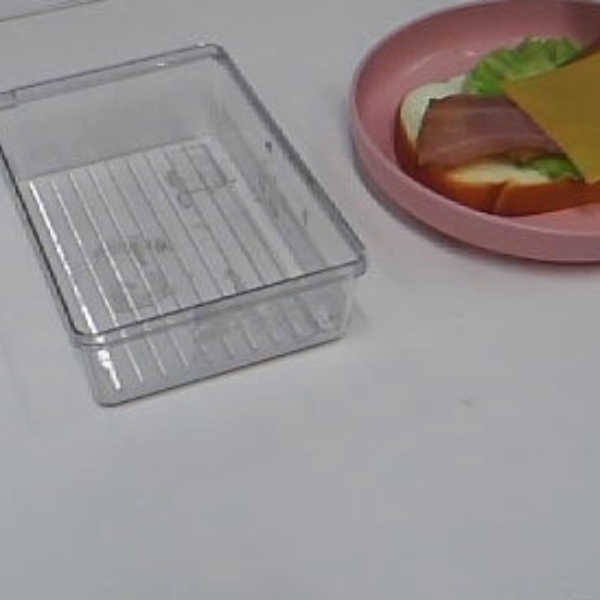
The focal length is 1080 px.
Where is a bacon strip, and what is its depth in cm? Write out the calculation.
Pixel: (465, 125)
Endpoints: (419, 135), (531, 120)
Size in pixels = √((531 − 419)² + (135 − 120)²) = 113 px
Actual size ≈ 5.7 cm
Distance from the camera = focal length × actual size ÷ size in pixels = 1080 × 5.7 ÷ 113 = 54.5 cm
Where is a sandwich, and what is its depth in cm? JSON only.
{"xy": [552, 123], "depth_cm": 54.5}
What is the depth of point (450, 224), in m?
0.528
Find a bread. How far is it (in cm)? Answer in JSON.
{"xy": [504, 189], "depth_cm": 53.2}
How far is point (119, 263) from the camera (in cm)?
53.9
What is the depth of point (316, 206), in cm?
49.5
